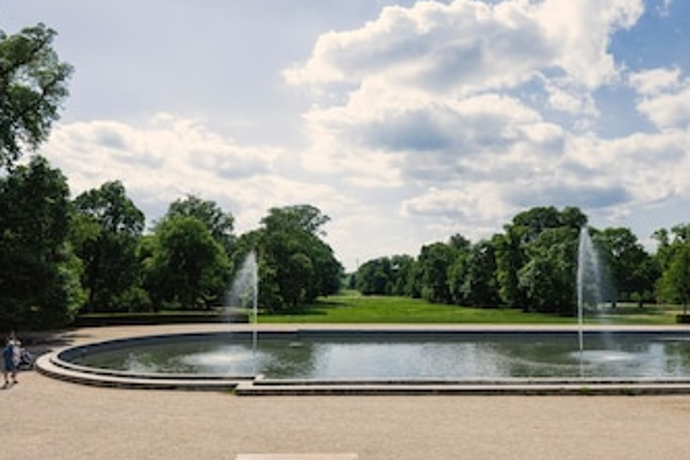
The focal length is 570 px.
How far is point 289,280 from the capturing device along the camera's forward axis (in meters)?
52.6

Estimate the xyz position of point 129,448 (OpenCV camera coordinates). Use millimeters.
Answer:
(-3322, 3381, 8697)

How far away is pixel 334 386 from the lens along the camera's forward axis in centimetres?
1295

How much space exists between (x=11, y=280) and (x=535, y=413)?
20.0 metres

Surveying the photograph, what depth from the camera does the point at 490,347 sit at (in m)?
23.5

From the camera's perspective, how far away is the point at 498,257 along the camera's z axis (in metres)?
57.4

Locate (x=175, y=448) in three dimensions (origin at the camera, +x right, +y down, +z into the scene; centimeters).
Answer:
(-262, 338, 869)

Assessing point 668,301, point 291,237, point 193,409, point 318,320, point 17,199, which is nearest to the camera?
point 193,409

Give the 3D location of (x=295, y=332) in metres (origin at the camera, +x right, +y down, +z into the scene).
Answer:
(-2.37, 4.93, 26.94)

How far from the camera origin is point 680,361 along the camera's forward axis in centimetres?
1949

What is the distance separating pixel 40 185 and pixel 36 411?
14.9 m

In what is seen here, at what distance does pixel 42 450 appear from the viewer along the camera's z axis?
28.3ft

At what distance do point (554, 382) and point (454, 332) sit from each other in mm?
14158

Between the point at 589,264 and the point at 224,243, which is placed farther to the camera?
the point at 224,243

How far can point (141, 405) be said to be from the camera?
38.6 feet

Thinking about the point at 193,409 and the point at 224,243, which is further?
the point at 224,243

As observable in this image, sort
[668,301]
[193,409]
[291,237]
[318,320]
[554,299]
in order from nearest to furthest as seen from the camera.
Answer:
[193,409] → [318,320] → [554,299] → [291,237] → [668,301]

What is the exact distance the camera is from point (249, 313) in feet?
146

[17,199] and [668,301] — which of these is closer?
[17,199]

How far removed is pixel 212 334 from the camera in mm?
27786

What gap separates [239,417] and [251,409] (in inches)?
27.0

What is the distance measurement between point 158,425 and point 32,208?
1637 cm

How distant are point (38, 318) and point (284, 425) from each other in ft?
56.7
